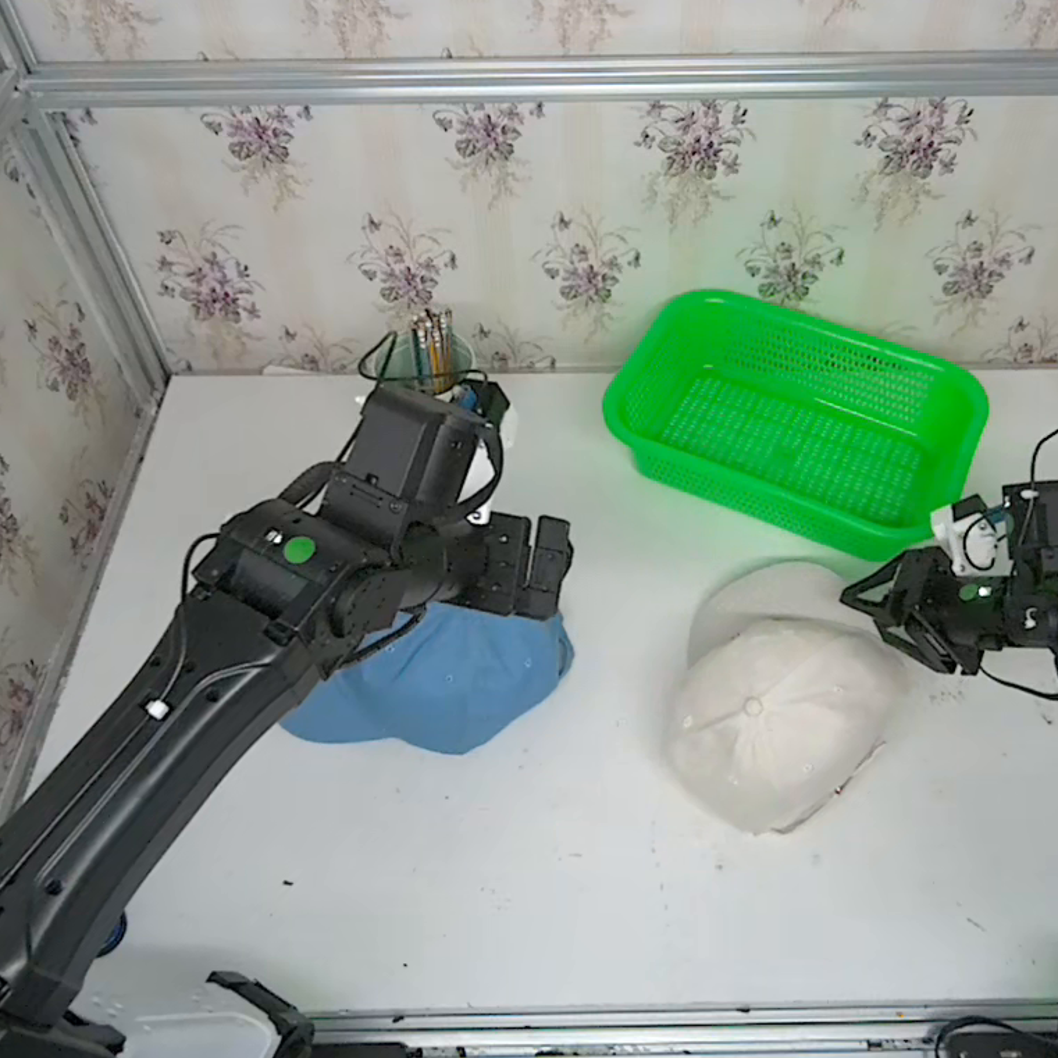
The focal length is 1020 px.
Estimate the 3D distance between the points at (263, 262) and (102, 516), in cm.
33.9
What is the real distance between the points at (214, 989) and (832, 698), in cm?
48.4
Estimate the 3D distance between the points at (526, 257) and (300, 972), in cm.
74.7
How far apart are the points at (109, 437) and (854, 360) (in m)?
0.85
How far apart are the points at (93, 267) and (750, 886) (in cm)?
91.2
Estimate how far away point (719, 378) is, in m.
1.22
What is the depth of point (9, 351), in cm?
96.7
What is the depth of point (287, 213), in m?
1.11
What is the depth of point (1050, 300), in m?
1.21
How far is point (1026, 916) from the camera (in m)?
0.83
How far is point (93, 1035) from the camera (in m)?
0.46
